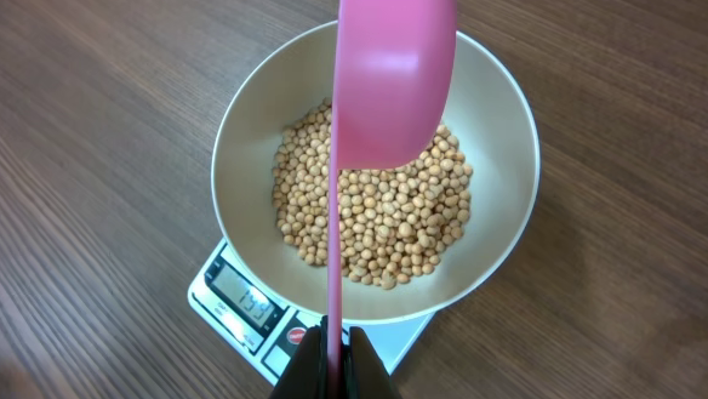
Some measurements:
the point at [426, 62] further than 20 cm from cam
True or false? False
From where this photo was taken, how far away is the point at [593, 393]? 24.8 cm
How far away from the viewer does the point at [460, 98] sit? 23.8 cm
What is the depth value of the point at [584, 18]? 31.6 cm
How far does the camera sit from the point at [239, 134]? 23.0 cm
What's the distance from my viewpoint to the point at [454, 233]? 24.0 cm
